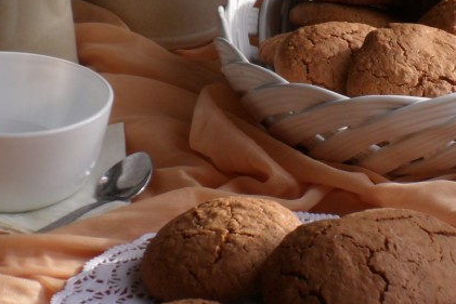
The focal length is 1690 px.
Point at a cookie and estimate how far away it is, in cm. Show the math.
Location: (349, 288)
Endpoints: (262, 275), (433, 301)
Apparent size = sqrt((433 - 262)^2 + (301 - 275)^2) = 173 px
Real size: about 7.4 cm
Depth = focal length * real size / apparent size = 1690 * 7.4 / 173 = 72.3 cm
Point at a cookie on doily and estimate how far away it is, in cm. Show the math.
Location: (216, 249)
Endpoints: (143, 281), (294, 213)
Apparent size = sqrt((294 - 143)^2 + (281 - 213)^2) = 166 px
Real size: about 7.4 cm
Depth = focal length * real size / apparent size = 1690 * 7.4 / 166 = 75.3 cm
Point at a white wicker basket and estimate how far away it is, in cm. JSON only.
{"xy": [446, 115], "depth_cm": 85.0}
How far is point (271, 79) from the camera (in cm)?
88.2
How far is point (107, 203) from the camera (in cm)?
85.6
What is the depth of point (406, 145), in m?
0.86
